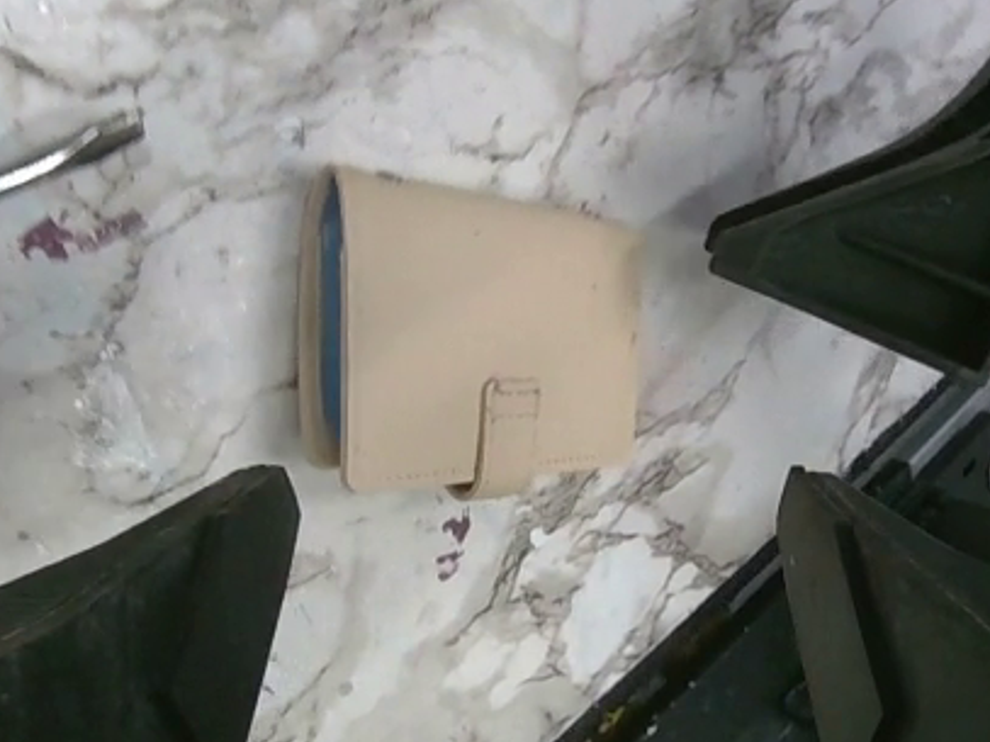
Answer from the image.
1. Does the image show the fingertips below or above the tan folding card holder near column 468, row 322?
below
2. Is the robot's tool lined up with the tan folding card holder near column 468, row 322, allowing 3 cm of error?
no
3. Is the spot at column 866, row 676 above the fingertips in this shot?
no
